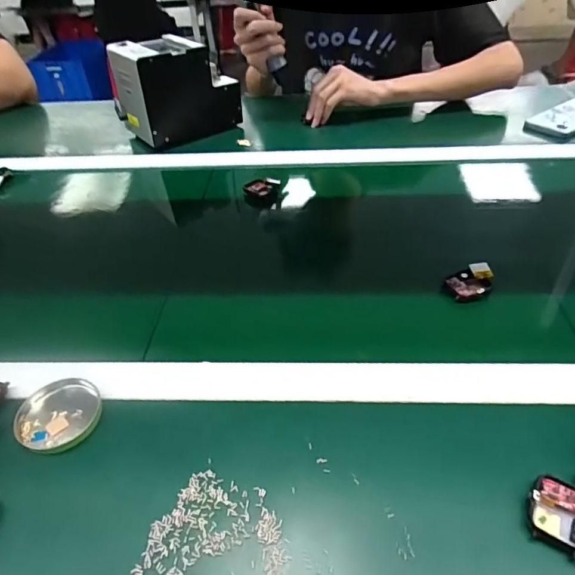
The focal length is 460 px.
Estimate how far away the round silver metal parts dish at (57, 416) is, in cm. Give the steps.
Opposite edges: (15, 415), (101, 414)
Real size ≈ 7.2 cm
Size in the image = √((101 - 15)² + (415 - 414)²) = 86 px
Distance from the camera = focal length × real size / size in the image = 460 × 7.2 / 86 = 38.5 cm
